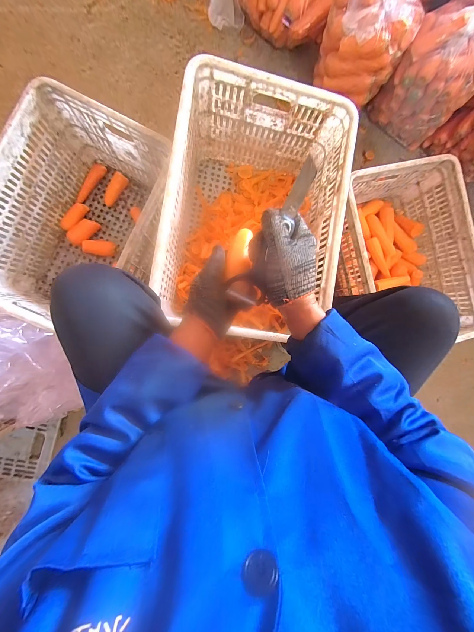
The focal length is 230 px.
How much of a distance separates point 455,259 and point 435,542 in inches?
34.27

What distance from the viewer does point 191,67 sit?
0.521 meters

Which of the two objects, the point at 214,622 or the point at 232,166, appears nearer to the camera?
the point at 214,622

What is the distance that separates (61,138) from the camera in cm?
63.8

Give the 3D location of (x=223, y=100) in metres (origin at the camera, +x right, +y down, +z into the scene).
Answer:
(-0.035, -0.566, 0.613)

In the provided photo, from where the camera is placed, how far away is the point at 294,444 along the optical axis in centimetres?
22.1

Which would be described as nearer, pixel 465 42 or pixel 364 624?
pixel 364 624

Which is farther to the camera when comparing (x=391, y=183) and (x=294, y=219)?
(x=391, y=183)

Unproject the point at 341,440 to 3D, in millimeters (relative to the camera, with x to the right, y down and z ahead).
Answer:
(99, 117, 220)

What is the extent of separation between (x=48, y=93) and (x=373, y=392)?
36.40 inches

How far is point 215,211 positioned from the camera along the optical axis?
82.1cm

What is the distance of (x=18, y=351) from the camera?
0.516m

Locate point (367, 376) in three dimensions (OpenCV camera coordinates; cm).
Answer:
(17.2, 8.0, 30.7)

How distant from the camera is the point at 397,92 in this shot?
77.4 cm

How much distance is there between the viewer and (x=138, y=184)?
0.821 metres

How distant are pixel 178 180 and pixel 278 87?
0.332m

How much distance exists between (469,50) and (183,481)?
123.0 centimetres

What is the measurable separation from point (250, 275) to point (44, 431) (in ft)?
2.995

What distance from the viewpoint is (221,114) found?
2.139 ft

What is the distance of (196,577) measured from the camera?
0.451 feet

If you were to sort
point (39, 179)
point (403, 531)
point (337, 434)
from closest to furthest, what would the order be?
point (403, 531) → point (337, 434) → point (39, 179)

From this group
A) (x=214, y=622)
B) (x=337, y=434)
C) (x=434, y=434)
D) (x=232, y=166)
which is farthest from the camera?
(x=232, y=166)

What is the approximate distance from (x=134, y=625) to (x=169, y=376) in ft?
0.650
